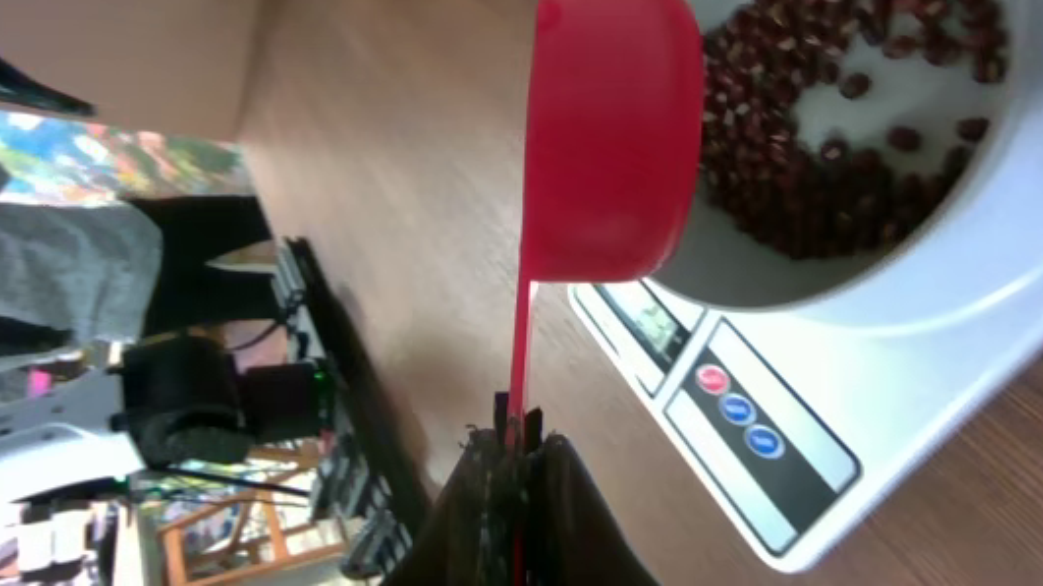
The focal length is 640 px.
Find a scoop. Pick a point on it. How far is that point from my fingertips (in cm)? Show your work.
Where the fingertips would meet: pixel (531, 466), depth ≈ 9.5 cm
Scoop: pixel (619, 58), depth ≈ 9.8 cm
Ahead = object depth − fingertip depth = 9.8 − 9.5 = 0.3 cm
Right of the fingertips ≈ 1.4 cm
Down from the fingertips ≈ -6.2 cm
Distance = √(ahead² + right² + down²) = √(0.3² + 1.4² + (-6.2)²) = 6.4 cm
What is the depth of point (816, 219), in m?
0.184
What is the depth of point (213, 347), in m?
0.488
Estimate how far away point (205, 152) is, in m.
2.514
